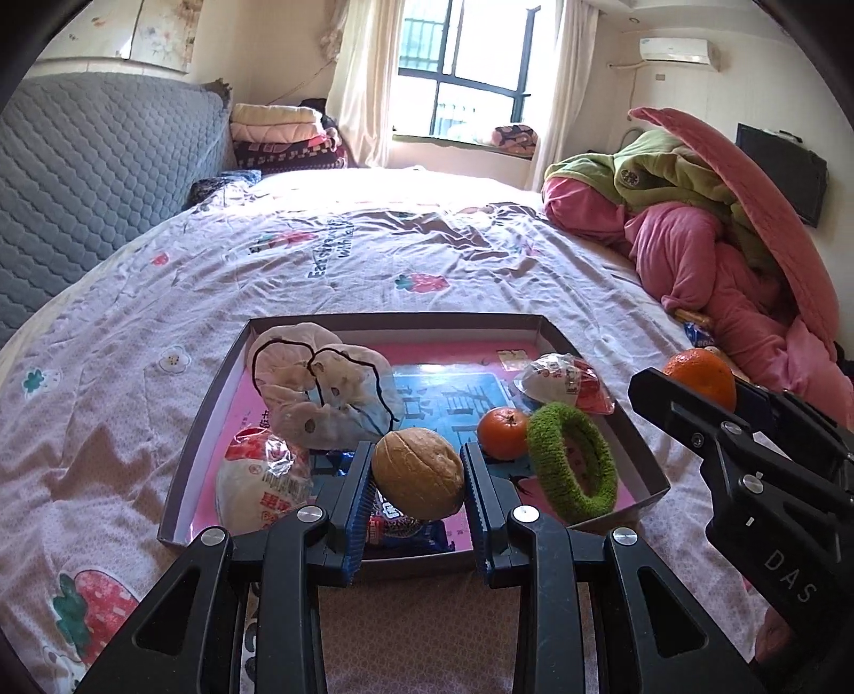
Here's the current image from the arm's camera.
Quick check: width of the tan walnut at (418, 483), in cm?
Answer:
2.8 cm
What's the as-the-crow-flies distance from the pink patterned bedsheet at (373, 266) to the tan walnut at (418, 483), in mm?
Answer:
406 mm
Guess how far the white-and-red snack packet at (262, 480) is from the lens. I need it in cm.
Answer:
13.5 cm
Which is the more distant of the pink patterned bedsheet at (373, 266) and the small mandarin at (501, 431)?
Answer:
The pink patterned bedsheet
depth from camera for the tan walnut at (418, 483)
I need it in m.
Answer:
0.092 m
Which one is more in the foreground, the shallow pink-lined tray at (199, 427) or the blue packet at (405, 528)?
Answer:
The blue packet
